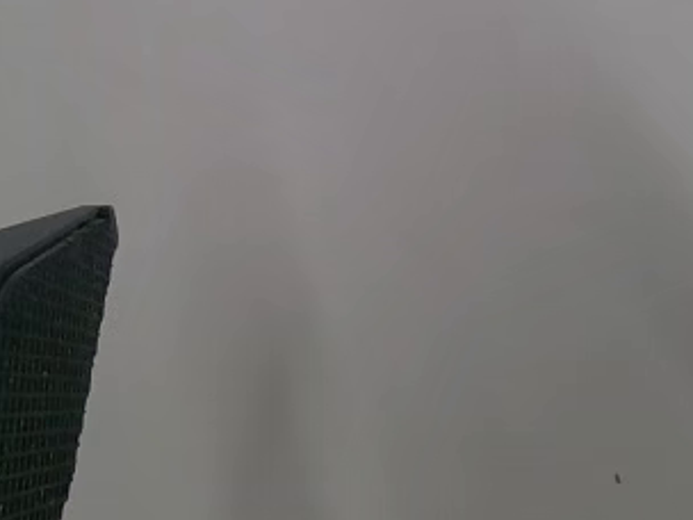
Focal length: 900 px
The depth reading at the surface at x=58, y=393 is 0.085 m.
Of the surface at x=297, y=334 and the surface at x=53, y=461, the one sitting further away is the surface at x=297, y=334.
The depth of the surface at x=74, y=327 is 0.091 m.
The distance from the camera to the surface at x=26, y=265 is 0.078 m.
